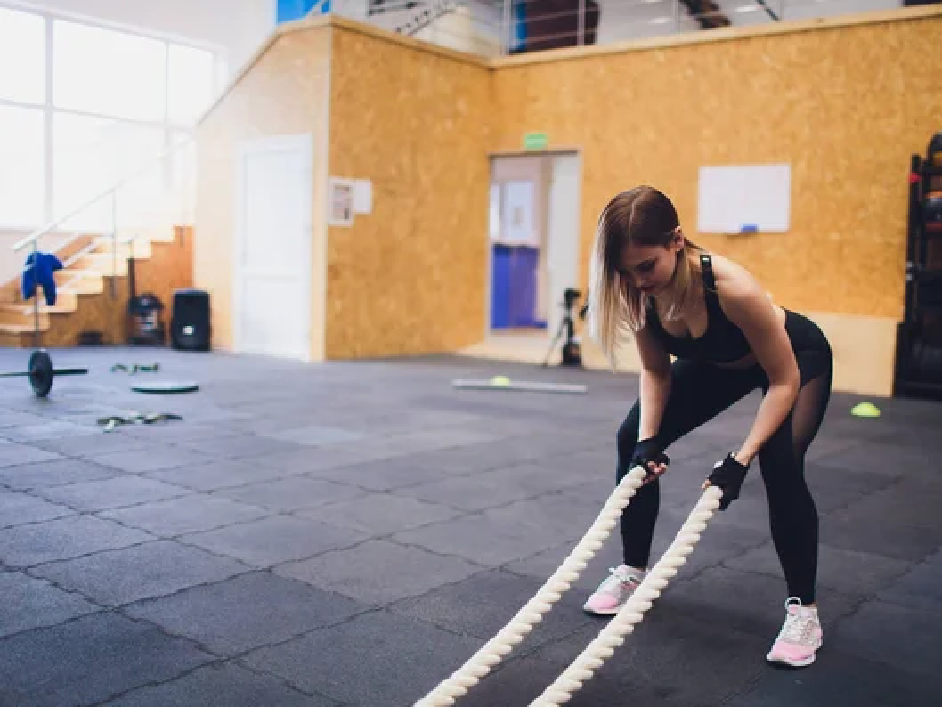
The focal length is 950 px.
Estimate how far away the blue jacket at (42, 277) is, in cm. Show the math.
Endpoints: (37, 251), (27, 300)
Real span ~ 33.8 cm
Span in pixels = sqrt((37 - 27)**2 + (300 - 251)**2) = 50 px
Depth = focal length * real span / span in pixels = 950 * 33.8 / 50 = 642.2 cm
